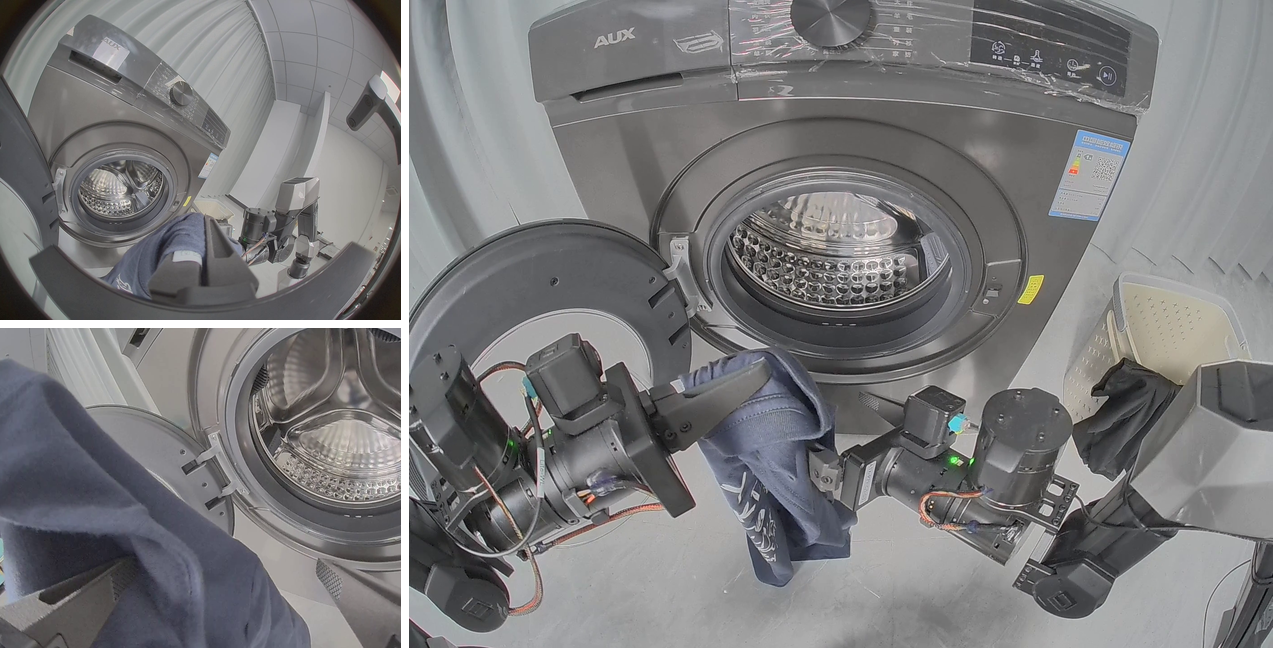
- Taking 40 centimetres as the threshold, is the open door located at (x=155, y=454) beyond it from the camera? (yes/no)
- no
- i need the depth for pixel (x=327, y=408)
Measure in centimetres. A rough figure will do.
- ~39 centimetres
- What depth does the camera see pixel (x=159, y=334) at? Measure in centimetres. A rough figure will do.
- ~24 centimetres
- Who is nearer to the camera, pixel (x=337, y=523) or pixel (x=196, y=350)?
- pixel (x=196, y=350)
